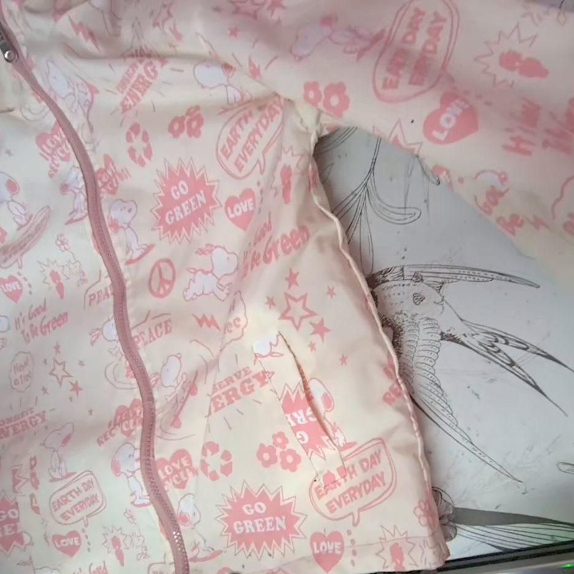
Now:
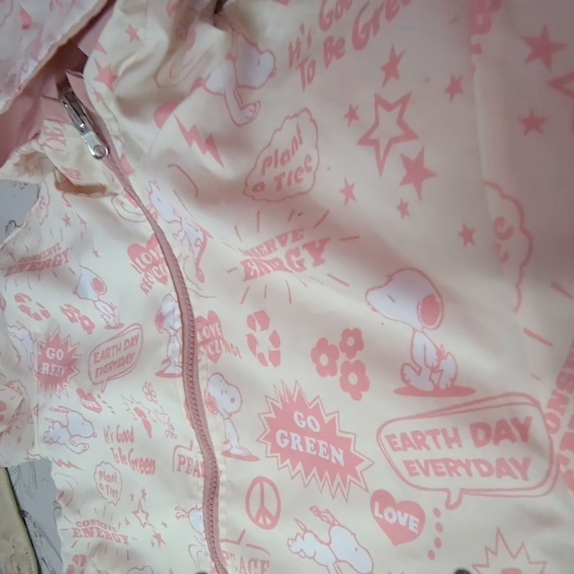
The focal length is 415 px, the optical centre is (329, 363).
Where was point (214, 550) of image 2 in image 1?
[127, 346]
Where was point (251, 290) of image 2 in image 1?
[127, 116]
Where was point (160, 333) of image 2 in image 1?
[66, 195]
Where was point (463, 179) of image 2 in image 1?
out of view
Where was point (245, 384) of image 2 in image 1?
[136, 194]
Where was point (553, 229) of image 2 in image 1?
out of view
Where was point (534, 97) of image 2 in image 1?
out of view
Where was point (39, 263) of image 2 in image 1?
out of view
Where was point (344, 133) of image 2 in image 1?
out of view
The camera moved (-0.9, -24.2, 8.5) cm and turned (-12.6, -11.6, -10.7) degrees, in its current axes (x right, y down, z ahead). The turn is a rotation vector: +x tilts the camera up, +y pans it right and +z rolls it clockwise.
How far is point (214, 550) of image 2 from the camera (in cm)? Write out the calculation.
Same point in image 1: (127, 346)
Lens distortion: small, but non-square pixels can throw off triangulation
Depth by eye ≈ 28.9 cm
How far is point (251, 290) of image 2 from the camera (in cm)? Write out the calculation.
Same point in image 1: (127, 116)
Lens distortion: small, but non-square pixels can throw off triangulation
Depth by eye ≈ 22.2 cm
